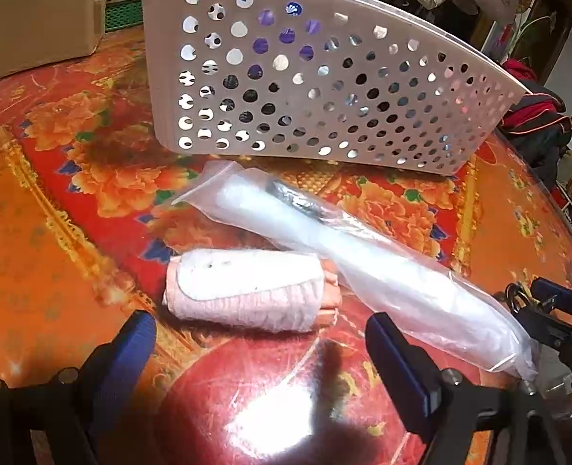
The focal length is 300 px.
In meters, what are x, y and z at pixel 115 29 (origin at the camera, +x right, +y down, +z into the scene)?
(-0.278, -0.348, 0.352)

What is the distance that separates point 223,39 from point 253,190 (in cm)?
7.8

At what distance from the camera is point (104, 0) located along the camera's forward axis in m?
0.276

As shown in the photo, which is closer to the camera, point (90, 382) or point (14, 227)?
point (90, 382)

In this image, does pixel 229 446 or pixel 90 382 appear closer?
pixel 90 382

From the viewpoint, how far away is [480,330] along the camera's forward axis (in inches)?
5.54

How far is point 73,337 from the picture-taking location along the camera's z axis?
4.11 inches

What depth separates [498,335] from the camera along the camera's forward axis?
13.6 cm

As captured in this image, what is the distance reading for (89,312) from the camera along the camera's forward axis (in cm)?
11.4

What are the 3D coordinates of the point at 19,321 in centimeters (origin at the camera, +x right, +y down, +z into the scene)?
(-13.0, 4.4, 9.7)

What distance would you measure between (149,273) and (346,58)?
0.494 ft

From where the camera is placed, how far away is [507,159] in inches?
14.88

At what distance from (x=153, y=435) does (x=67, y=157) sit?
189 millimetres

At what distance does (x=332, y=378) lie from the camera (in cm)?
12.6

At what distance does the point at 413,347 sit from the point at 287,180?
142 mm

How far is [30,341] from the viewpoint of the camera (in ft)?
0.309

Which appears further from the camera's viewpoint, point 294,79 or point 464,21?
point 464,21
